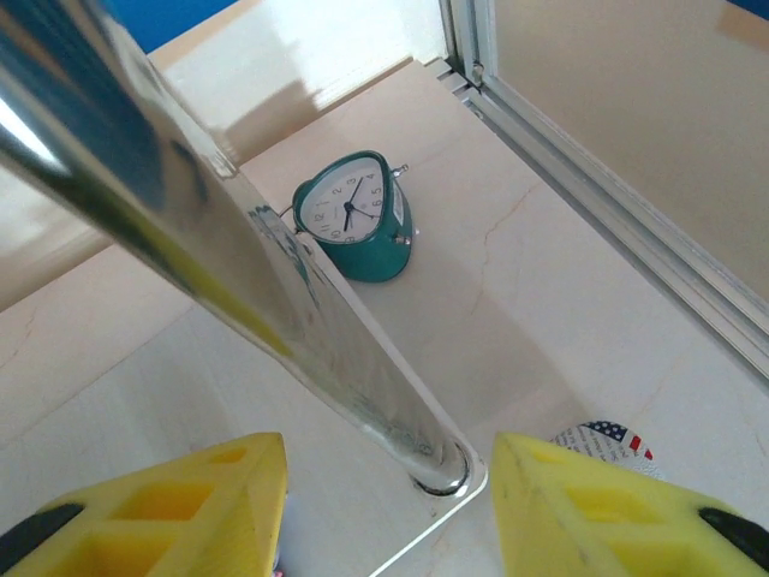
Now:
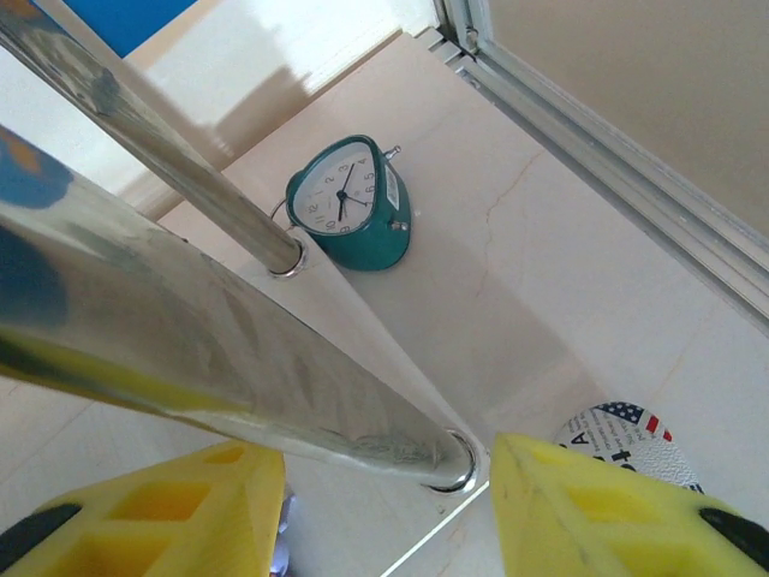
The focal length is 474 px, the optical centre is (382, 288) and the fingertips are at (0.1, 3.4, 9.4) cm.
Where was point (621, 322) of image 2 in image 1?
[608, 347]
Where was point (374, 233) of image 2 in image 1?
[378, 245]
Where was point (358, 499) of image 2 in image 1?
[352, 500]
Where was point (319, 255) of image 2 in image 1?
[325, 261]
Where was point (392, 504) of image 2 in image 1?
[385, 505]
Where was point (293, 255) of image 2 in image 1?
[300, 259]
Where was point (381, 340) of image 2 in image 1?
[383, 346]
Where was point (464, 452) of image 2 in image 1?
[460, 457]
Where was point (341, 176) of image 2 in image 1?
[349, 188]
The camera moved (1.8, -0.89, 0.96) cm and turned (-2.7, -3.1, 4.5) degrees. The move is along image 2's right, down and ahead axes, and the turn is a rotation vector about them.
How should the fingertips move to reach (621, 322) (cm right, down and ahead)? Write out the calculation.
Match in image 1: (608, 347)
Lens distortion: small
With the camera's turn undone = (608, 347) rotated by (2.7, 3.1, -4.5) degrees = (643, 306)
Parallax in x = 643 - 621 = 22 px
Pixels from centre = 643 - 382 = 261 px
Depth = (focal length · move right - pixels from centre · move ahead) / parallax = (474 · 1.8 - 261 · 0.96) / 22 = (853.2 - 250.56) / 22 = 602.64 / 22 = 27.4 cm
Right of the camera ≈ 14.0 cm
Down from the camera ≈ 2.0 cm
From the fingertips = (right, down, depth) - fingertips = (14.0, 2.0, 27.4) - (0.1, 3.4, 9.4) = (13.9, -1.4, 18.0) cm
Between the fingers? no
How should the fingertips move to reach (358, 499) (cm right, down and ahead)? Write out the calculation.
Match in image 1: (352, 500)
Lens distortion: small
With the camera's turn undone = (352, 500) rotated by (2.7, 3.1, -4.5) degrees = (394, 474)
Parallax in x = 394 - 358 = 36 px
Pixels from centre = 394 - 382 = 12 px
Depth = (focal length · move right - pixels from centre · move ahead) / parallax = (474 · 1.8 - 12 · 0.96) / 36 = (853.2 - 11.52) / 36 = 841.68 / 36 = 23.4 cm
Right of the camera = (x - centre x) · depth / focal length = (358 - 382) · 23.4 / 474 = -1.2 cm
Down from the camera = (y - centre y) · depth / focal length = (499 - 288) · 23.4 / 474 = 10.4 cm
From the fingertips = (right, down, depth) - fingertips = (-1.2, 10.4, 23.4) - (0.1, 3.4, 9.4) = (-1.3, 7.0, 14.0) cm
Between the fingers? no
